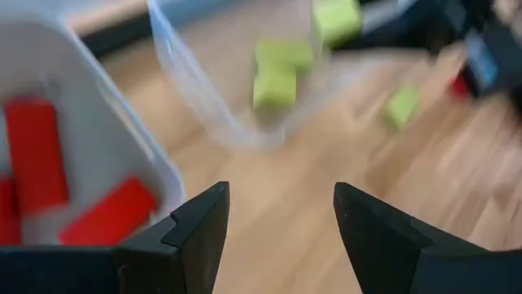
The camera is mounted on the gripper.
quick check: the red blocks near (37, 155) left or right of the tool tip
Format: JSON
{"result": "left"}
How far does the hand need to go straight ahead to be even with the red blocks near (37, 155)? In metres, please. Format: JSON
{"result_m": 0.068}
